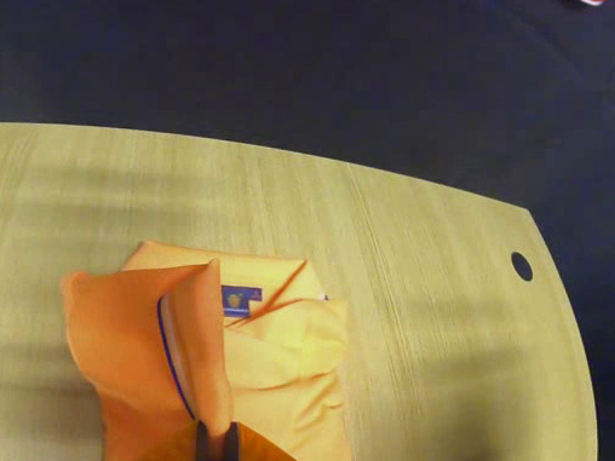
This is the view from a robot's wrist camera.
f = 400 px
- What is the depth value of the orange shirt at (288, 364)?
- 0.275 m.
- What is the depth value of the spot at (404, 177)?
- 0.526 m.
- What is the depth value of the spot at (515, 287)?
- 0.487 m.
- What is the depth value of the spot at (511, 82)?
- 0.355 m.
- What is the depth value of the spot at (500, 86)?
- 0.360 m.
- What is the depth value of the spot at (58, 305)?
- 0.242 m.
